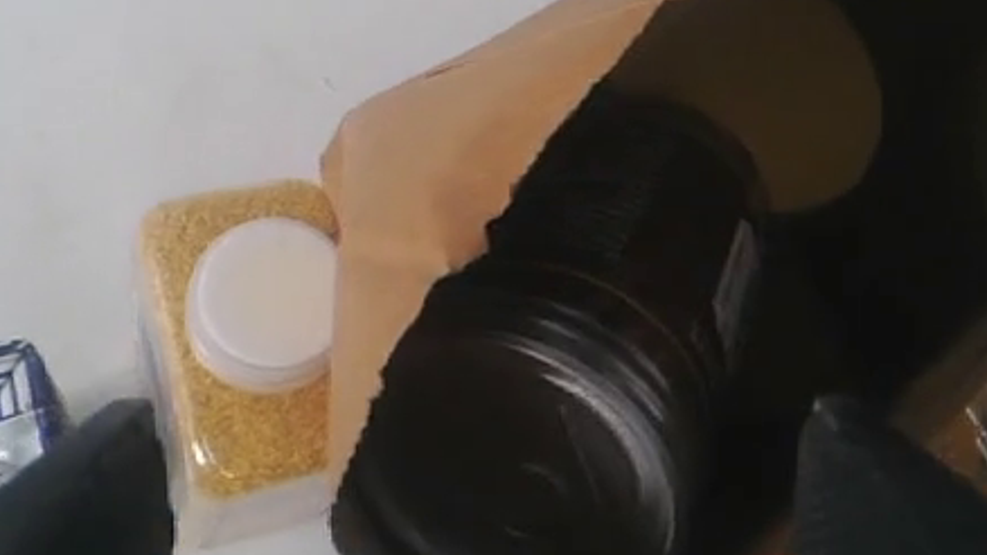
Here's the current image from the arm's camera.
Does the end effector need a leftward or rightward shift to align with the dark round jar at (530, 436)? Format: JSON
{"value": "right"}
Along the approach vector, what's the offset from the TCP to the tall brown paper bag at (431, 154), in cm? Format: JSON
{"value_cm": 11.3}
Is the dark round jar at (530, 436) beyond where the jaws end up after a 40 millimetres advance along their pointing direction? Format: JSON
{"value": true}
